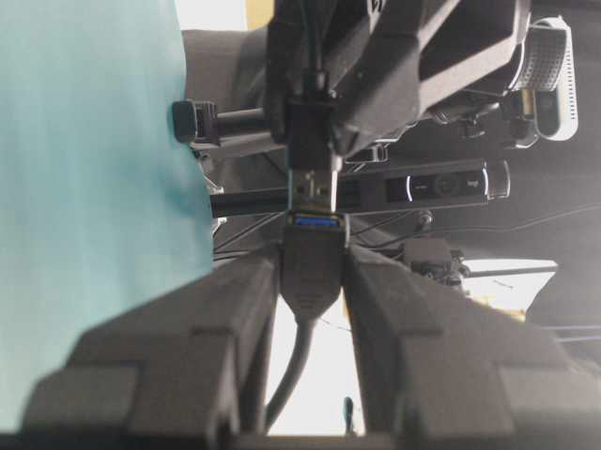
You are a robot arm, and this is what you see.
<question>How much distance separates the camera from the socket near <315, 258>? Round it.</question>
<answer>Approximately 16 centimeters</answer>
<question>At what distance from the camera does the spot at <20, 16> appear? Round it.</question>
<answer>Approximately 33 centimeters</answer>
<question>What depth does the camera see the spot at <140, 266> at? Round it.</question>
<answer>Approximately 44 centimeters</answer>
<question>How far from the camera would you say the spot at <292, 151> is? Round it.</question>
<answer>Approximately 16 centimeters</answer>
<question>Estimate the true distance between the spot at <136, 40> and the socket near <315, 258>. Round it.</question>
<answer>Approximately 36 centimeters</answer>
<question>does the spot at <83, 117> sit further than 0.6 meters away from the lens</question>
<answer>Nope</answer>
